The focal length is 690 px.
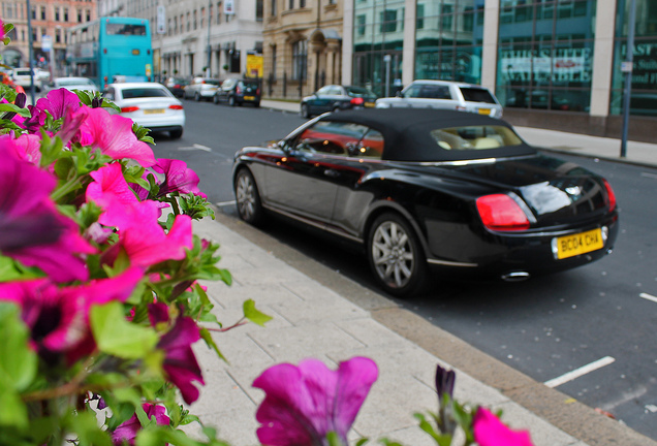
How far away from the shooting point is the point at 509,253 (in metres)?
5.01

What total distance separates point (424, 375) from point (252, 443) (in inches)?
48.0

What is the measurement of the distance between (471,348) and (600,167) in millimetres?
11434

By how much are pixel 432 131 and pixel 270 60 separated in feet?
152

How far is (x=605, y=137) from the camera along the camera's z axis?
2186 centimetres

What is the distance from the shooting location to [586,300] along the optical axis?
5613 millimetres

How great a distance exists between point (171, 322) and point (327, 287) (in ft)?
15.9

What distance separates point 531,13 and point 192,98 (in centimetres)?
2564

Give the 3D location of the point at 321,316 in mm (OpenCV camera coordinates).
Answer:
(-46, 641, 4734)

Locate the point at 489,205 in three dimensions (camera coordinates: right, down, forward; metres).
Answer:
(1.17, -0.12, 5.02)

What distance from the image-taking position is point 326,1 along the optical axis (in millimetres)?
42031

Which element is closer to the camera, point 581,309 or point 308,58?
point 581,309

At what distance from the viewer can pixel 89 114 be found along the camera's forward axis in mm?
960

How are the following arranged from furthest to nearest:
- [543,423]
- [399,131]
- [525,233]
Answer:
1. [399,131]
2. [525,233]
3. [543,423]

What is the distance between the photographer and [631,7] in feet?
52.6

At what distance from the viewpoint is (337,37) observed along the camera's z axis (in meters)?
40.1

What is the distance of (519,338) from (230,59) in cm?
5745

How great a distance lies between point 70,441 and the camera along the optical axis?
1.17 metres

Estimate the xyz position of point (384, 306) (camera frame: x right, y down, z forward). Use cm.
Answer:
(43, 63, 527)

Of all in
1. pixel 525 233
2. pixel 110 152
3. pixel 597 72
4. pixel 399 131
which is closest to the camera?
pixel 110 152

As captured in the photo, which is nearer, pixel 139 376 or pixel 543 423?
pixel 139 376

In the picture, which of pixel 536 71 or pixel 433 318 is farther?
pixel 536 71

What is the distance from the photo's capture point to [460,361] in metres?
4.20
